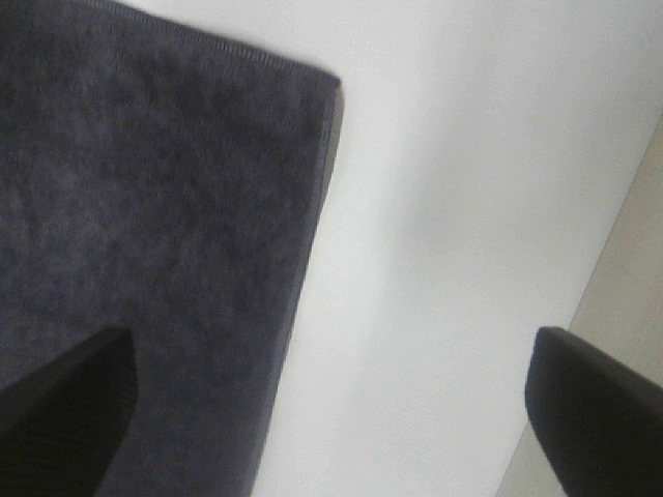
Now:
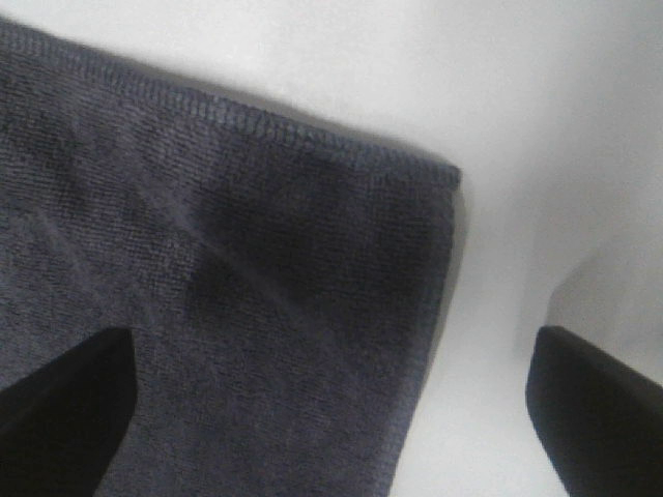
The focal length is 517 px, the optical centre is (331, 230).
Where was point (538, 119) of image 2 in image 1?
[377, 50]
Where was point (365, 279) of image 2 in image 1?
[296, 132]
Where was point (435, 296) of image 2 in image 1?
[332, 142]
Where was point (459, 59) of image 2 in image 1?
[341, 21]
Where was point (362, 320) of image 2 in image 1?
[294, 157]
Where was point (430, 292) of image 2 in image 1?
[329, 139]
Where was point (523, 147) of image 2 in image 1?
[371, 63]
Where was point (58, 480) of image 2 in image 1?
on the gripper
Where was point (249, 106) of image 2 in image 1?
[241, 42]
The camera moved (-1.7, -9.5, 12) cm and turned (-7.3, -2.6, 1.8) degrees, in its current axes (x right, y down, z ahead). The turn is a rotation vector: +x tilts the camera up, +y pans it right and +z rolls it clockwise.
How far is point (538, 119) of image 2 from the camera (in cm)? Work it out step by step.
Match in image 1: (377, 50)
Lens distortion: small
Without the rotation = (377, 50) rotated by (7.3, 2.6, -1.8) degrees = (397, -31)
Shift in y = -31 - 119 = -150 px
Pixels from centre = -31 - 230 = -261 px
Depth = (focal length · move down - pixels from centre · move ahead) / shift = (517 · (-9.5) - (-261) · 12) / (-150) = (-4911.5 - (-3132)) / (-150) = -1779.5 / (-150) = 11.9 cm
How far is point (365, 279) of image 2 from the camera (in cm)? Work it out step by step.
Match in image 1: (296, 132)
Lens distortion: small
Without the rotation = (296, 132) rotated by (7.3, 2.6, -1.8) degrees = (315, 63)
Shift in y = 63 - 279 = -216 px
Pixels from centre = 63 - 230 = -167 px
Depth = (focal length · move down - pixels from centre · move ahead) / shift = (517 · (-9.5) - (-167) · 12) / (-216) = (-4911.5 - (-2004)) / (-216) = -2907.5 / (-216) = 13.5 cm
